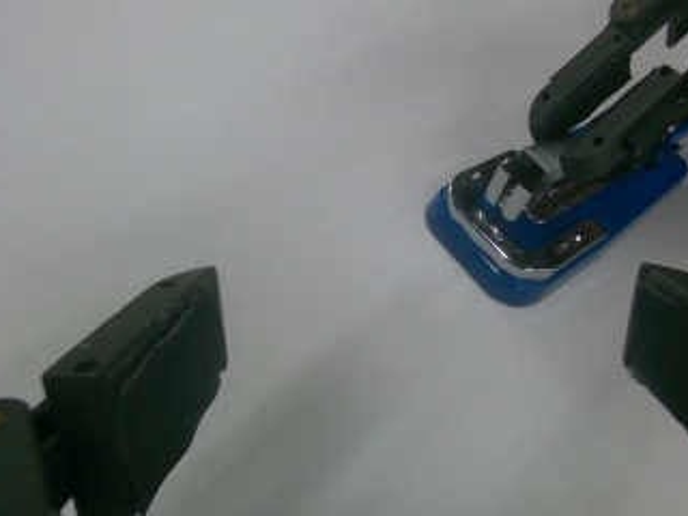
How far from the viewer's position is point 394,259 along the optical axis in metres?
0.176

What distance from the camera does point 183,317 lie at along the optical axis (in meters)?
0.080

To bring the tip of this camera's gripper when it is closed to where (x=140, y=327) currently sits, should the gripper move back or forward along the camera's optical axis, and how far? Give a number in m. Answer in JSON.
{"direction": "back", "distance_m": 0.041}

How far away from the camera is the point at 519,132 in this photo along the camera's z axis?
0.229 metres

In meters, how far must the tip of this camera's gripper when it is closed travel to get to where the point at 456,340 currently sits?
0.055

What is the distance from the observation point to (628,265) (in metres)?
0.186

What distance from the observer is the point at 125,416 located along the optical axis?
2.52 inches

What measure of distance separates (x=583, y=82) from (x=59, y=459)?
0.163 metres

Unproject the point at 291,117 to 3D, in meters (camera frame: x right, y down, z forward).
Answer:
(-0.024, -0.064, 0.216)

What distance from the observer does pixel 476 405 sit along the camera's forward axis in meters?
0.147

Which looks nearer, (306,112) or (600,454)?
(600,454)

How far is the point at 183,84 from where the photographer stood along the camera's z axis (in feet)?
0.723

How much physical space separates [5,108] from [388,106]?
163 mm

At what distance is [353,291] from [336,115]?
0.315 ft

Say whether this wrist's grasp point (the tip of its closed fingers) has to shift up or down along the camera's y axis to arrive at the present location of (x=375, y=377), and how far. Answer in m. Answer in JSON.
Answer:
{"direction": "down", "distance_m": 0.031}

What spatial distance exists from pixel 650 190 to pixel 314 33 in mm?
189

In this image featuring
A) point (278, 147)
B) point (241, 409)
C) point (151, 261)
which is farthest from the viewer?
point (278, 147)

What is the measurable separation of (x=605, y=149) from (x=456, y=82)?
0.411 feet

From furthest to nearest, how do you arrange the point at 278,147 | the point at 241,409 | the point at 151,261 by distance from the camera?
the point at 278,147 > the point at 151,261 > the point at 241,409

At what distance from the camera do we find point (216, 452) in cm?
13.2

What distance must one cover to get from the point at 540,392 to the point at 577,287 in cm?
5.0

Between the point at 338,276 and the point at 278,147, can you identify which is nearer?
the point at 338,276

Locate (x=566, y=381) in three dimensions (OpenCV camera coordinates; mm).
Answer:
(76, 42, 154)

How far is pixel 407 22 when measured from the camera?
27.6cm

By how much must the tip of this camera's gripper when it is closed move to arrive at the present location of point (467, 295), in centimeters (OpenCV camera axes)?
(2.8, 0.6, 5.8)

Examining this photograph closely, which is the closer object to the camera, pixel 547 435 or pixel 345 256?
pixel 547 435

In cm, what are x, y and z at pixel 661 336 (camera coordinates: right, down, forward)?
(5.5, 1.4, 7.7)
